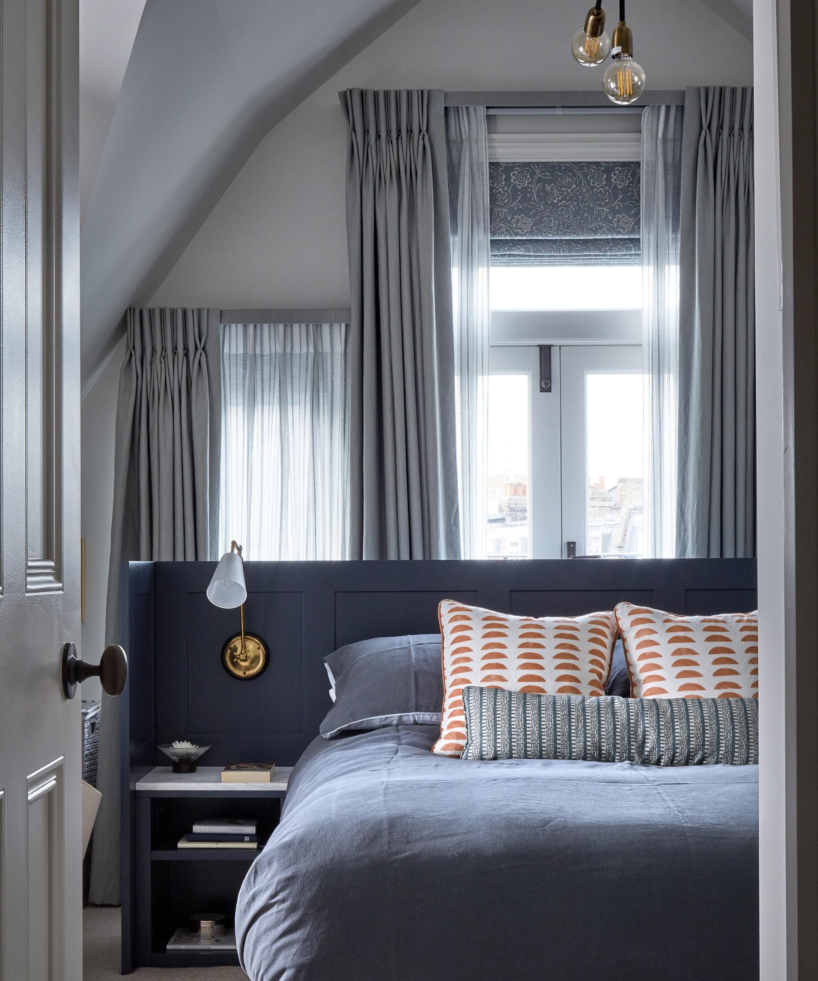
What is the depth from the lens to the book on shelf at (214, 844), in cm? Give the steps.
Edges: (178, 841), (257, 842)
Real span across the view ≈ 24.5 cm
Span in the image = sqrt((257 - 178)^2 + (842 - 841)^2) = 79 px
Focal length ≈ 900 px
Distance = focal length * real span / span in the image = 900 * 24.5 / 79 = 279.1 cm
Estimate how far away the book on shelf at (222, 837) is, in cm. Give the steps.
Edges: (187, 836), (258, 837)
Real span across the view ≈ 22.1 cm
Span in the image = sqrt((258 - 187)^2 + (837 - 836)^2) = 71 px
Distance = focal length * real span / span in the image = 900 * 22.1 / 71 = 280.1 cm
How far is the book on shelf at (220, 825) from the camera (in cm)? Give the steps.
Edges: (192, 825), (256, 827)
Real span across the view ≈ 20.1 cm
Span in the image = sqrt((256 - 192)^2 + (827 - 825)^2) = 64 px
Distance = focal length * real span / span in the image = 900 * 20.1 / 64 = 282.7 cm
